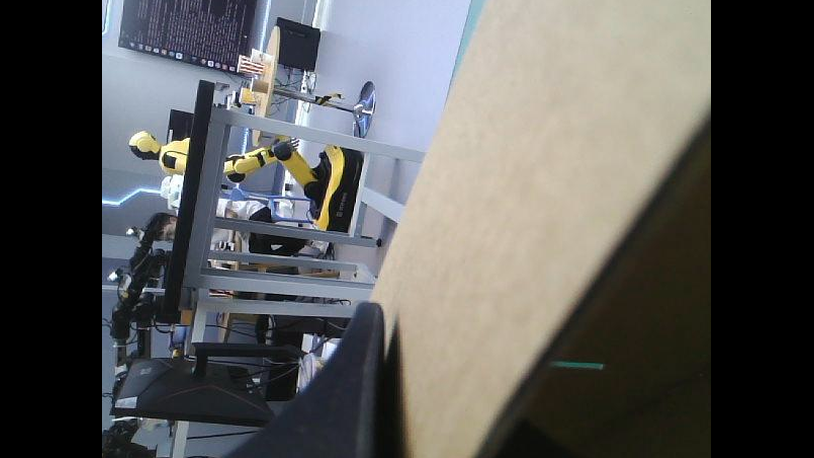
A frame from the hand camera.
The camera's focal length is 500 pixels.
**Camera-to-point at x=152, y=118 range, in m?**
Roughly 4.34 m

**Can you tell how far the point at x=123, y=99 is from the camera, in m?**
Roughly 4.26 m

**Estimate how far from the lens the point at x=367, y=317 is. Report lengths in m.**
Roughly 0.11 m

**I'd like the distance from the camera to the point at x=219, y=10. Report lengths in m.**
Roughly 4.35 m

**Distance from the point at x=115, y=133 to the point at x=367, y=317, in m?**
Roughly 4.94 m

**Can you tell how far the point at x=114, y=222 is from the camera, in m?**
Roughly 4.37 m

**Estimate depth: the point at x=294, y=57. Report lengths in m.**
Roughly 4.48 m

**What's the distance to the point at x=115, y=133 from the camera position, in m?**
Roughly 4.28 m

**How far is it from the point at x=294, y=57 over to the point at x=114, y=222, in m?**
Roughly 2.15 m

